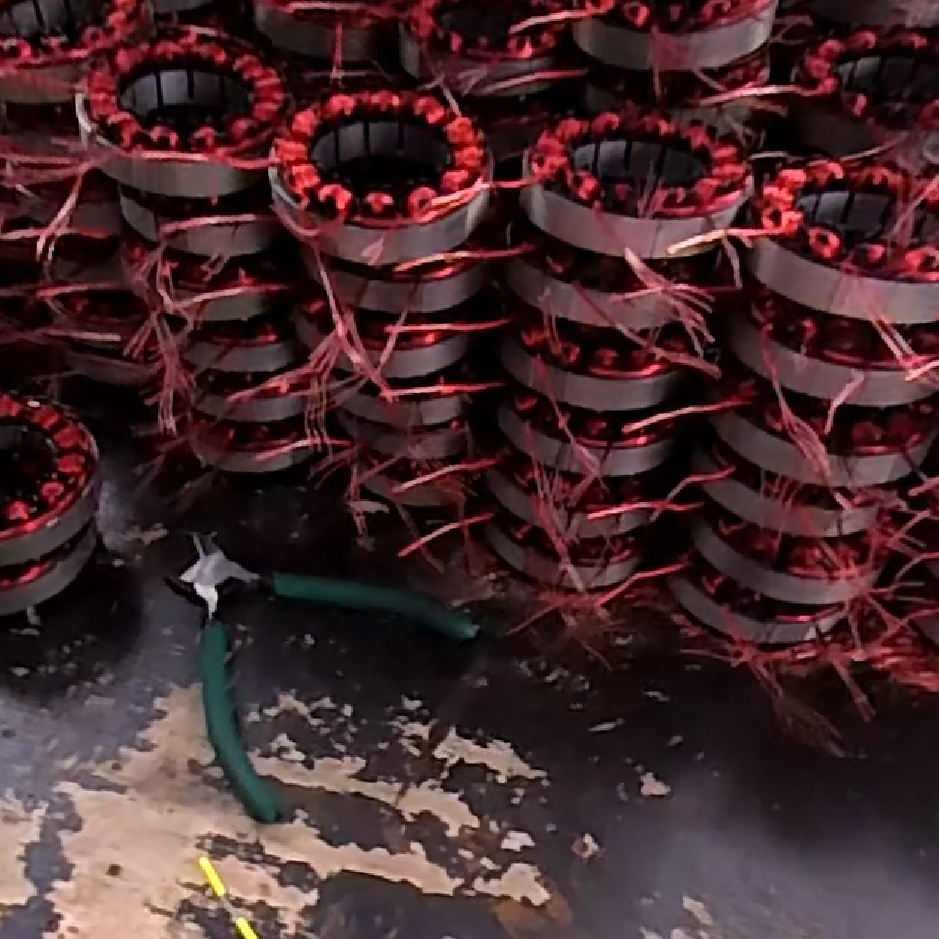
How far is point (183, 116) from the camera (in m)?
0.378
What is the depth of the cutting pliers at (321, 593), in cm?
42.7
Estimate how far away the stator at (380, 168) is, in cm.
37.3
